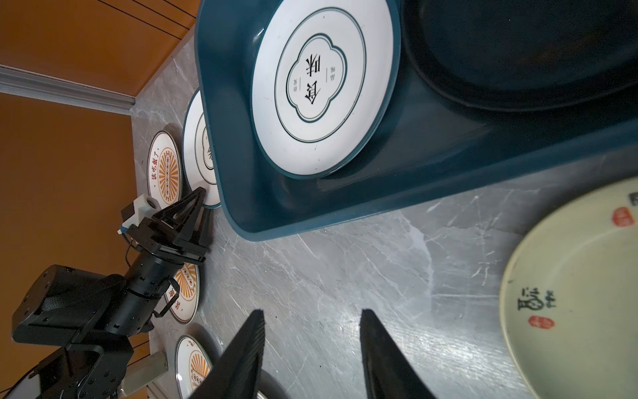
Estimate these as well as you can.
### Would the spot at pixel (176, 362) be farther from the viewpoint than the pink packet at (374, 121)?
I can't answer that: there isn't a pink packet in the photo.

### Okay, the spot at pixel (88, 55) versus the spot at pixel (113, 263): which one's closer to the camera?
the spot at pixel (88, 55)

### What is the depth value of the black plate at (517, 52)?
about 5.0 inches

